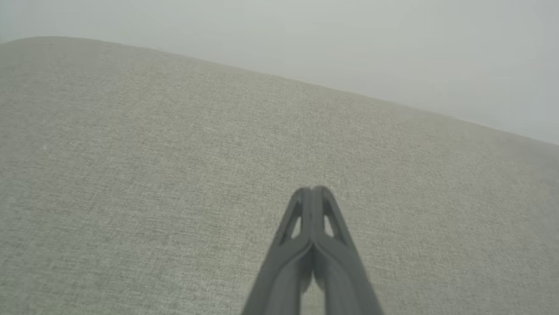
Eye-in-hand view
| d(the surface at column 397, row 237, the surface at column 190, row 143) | 7.7 inches |
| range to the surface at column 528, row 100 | 24.8 inches |
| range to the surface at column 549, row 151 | 16.7 inches |
